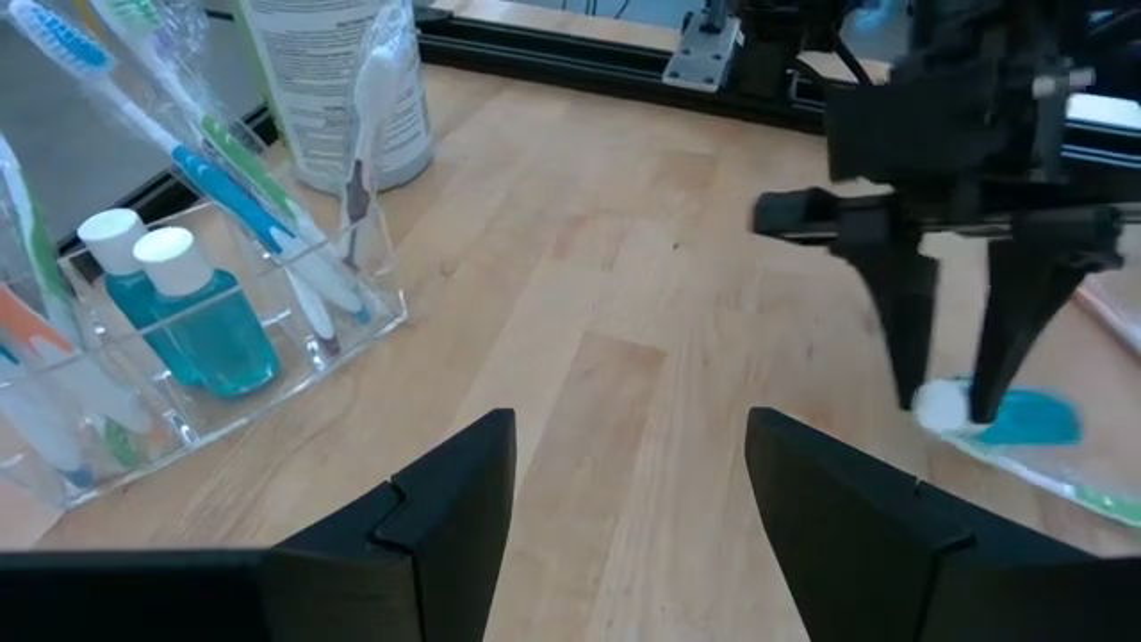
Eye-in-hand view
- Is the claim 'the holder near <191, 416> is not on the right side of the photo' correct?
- Yes.
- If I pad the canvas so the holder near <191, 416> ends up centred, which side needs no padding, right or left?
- Right.
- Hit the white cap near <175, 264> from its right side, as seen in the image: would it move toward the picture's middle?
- No.
